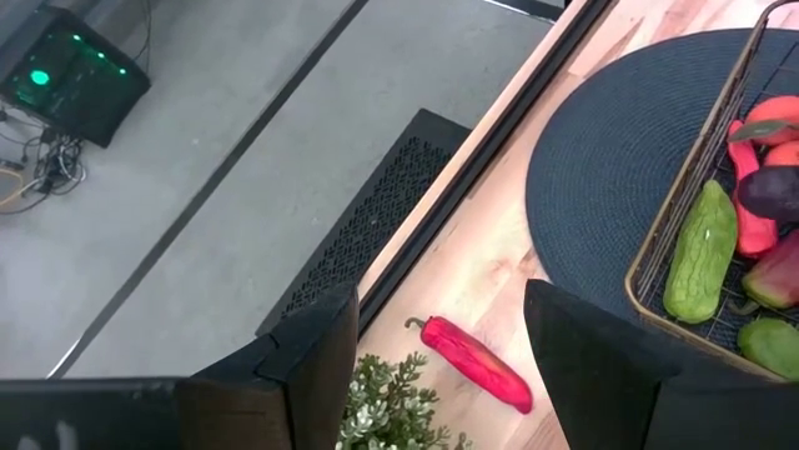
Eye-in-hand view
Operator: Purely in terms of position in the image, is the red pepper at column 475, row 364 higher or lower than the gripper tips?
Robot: lower
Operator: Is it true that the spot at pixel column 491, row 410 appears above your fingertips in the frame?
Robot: no
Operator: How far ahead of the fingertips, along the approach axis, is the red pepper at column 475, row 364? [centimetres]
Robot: roughly 22.0 centimetres
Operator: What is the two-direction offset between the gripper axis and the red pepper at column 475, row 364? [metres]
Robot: right by 0.057 metres, down by 0.195 metres
